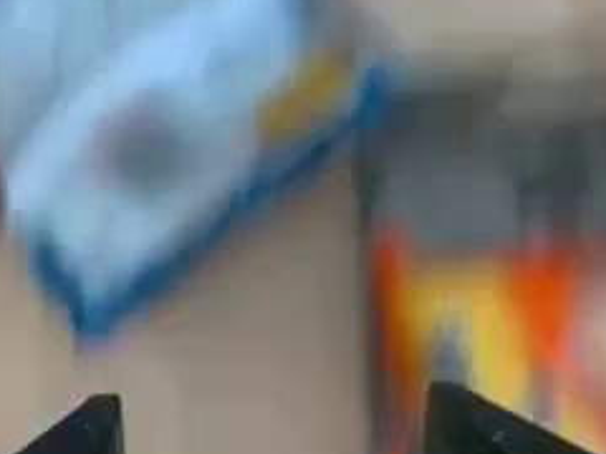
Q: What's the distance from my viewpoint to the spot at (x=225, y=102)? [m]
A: 0.253 meters
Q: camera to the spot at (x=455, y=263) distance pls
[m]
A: 0.269 meters
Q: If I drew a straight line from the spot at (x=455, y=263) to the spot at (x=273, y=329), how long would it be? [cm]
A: 6.2 centimeters
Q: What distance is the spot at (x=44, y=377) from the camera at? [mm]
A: 276 millimeters
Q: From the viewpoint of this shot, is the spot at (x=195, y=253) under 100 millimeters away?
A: no
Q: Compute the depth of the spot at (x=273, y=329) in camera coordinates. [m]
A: 0.277 meters
